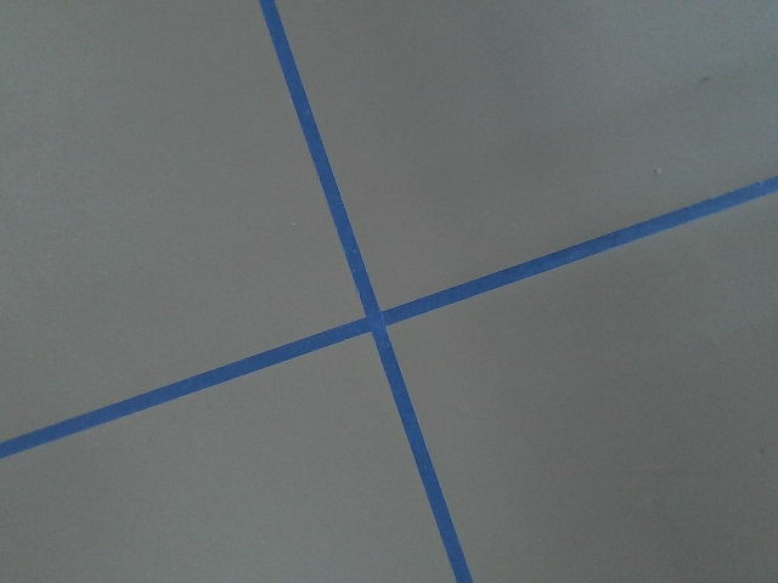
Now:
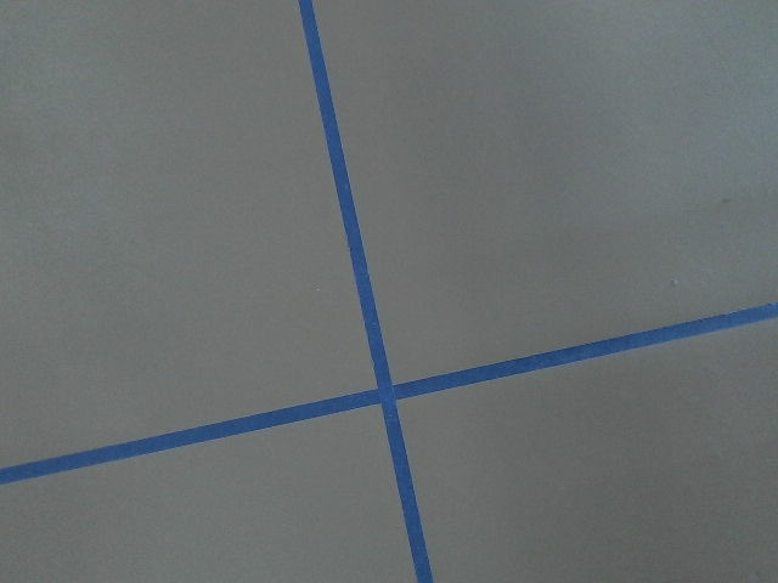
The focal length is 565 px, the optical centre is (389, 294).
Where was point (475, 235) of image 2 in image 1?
[448, 147]
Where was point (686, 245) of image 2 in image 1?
[667, 131]
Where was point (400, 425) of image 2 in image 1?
[393, 350]
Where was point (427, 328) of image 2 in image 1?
[409, 250]
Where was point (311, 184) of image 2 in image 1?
[271, 114]
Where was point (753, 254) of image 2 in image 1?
[737, 132]
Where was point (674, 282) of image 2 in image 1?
[657, 171]
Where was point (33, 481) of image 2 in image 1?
[35, 450]
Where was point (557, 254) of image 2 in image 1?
[534, 157]
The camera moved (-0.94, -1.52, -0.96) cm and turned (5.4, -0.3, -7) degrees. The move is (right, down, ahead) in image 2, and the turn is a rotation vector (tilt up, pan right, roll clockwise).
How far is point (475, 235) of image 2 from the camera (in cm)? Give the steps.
In image 1: (448, 147)
Lens distortion: small
With the camera's turn undone = (448, 147) rotated by (-5.4, 0.3, 7) degrees = (464, 211)
Parallax in y = 211 - 235 = -24 px
Pixels from centre = 211 - 294 = -83 px
Depth = (focal length * move down - pixels from centre * move ahead) / parallax = (565 * (-1.52) - (-83) * (-0.96)) / (-24) = (-858.8 - 79.68) / (-24) = -938.48 / (-24) = 39.1 cm
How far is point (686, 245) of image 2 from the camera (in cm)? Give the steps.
In image 1: (667, 131)
Lens distortion: small
With the camera's turn undone = (667, 131) rotated by (-5.4, 0.3, 7) degrees = (680, 221)
Parallax in y = 221 - 245 = -24 px
Pixels from centre = 221 - 294 = -73 px
Depth = (focal length * move down - pixels from centre * move ahead) / parallax = (565 * (-1.52) - (-73) * (-0.96)) / (-24) = (-858.8 - 70.08) / (-24) = -928.88 / (-24) = 38.7 cm
